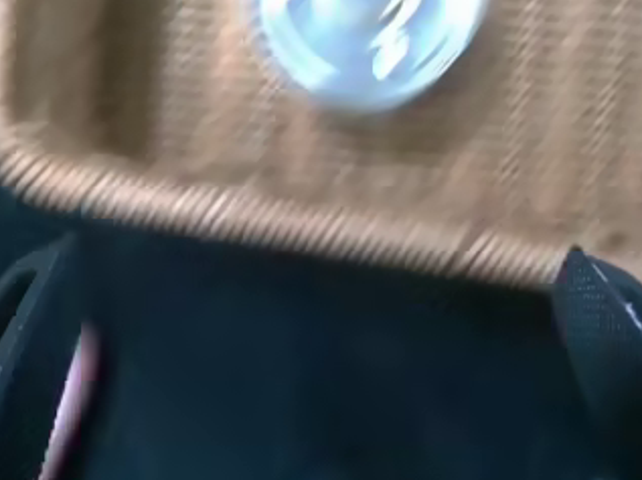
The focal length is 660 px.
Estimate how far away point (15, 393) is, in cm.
9.5
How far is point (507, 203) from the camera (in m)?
0.229
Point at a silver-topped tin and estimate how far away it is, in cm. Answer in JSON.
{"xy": [371, 3], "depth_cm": 18.7}
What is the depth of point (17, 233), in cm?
24.9
